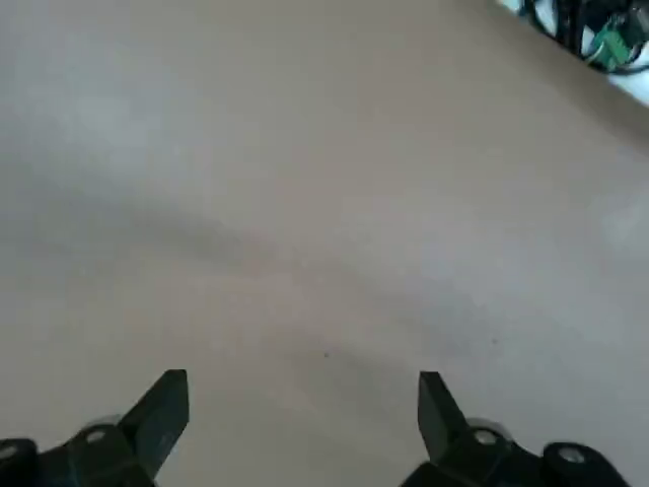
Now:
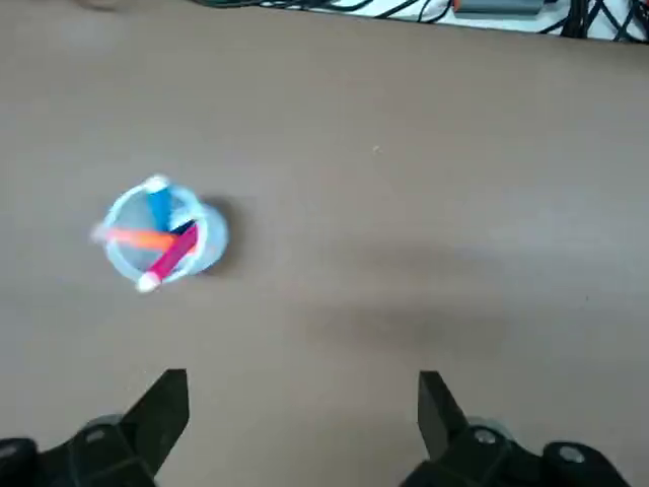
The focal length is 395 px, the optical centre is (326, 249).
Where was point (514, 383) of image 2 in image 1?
[175, 471]
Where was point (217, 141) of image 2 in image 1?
out of view
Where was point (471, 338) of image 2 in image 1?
[129, 385]
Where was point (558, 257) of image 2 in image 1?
[310, 310]
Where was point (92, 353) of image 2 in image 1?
out of view
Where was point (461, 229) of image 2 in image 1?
[175, 213]
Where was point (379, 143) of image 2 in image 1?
[83, 15]
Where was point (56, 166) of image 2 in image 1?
out of view
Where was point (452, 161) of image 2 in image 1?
[200, 101]
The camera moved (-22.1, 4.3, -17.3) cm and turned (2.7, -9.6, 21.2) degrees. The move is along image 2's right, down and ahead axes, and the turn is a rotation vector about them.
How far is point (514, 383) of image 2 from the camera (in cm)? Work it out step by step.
Same point in image 1: (175, 471)
Lens distortion: small
Corrected for the turn = (175, 471) rotated by (-2.7, 9.6, -21.2) degrees = (334, 516)
Shift in x = 334 - 514 = -180 px
Pixels from centre = 334 - 326 = 8 px
Depth = (focal length * move right - pixels from centre * move ahead) / shift = (395 * (-22.1) - 8 * (-17.3)) / (-180) = (-8729.5 - (-138.4)) / (-180) = -8591.1 / (-180) = 47.7 cm
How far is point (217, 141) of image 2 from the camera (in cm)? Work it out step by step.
Same point in image 1: out of view, so can't triangulate
Depth by eye ~ 45.8 cm
